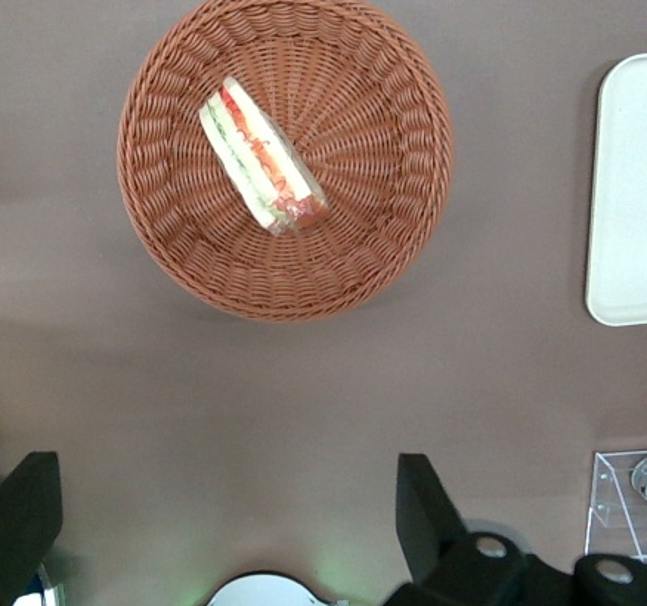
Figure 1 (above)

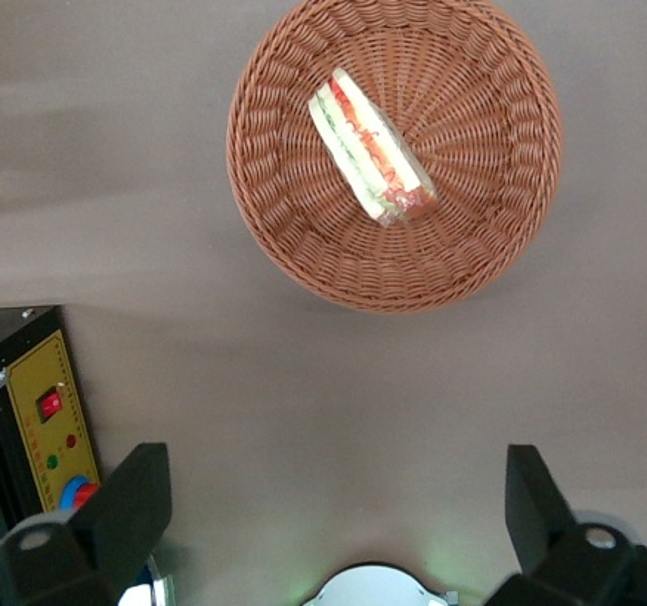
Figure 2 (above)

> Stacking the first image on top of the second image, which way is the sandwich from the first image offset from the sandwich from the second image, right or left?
left
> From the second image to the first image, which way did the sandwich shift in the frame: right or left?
left
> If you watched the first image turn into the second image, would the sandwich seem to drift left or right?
right
